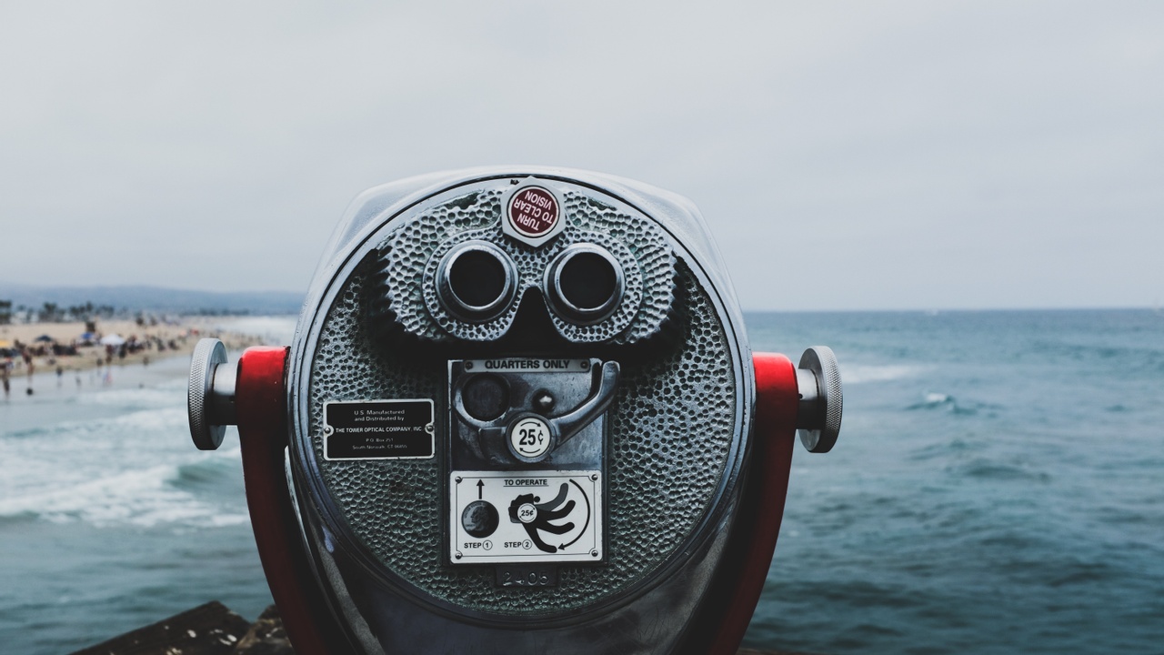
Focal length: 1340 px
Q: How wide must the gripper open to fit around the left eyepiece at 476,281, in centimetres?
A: 4.9 cm
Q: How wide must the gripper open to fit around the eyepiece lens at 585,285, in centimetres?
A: 4.9 cm
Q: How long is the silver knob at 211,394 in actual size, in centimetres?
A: 7.1 cm
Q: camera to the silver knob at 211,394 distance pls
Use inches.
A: 34.2 in
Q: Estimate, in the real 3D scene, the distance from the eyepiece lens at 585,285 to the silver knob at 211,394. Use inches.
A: 10.1 in
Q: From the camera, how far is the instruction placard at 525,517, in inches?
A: 32.5 in
